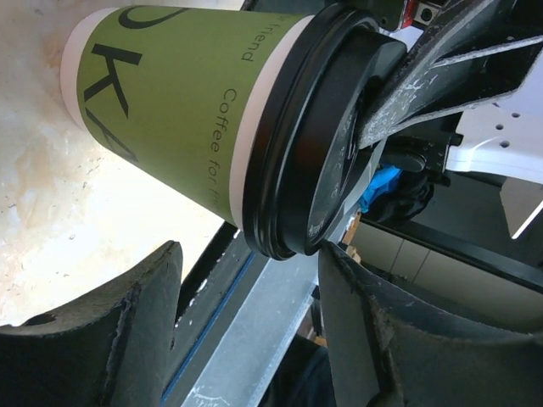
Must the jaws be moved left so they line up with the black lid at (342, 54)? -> no
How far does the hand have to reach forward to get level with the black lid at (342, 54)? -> 0.009 m in the pointing direction.
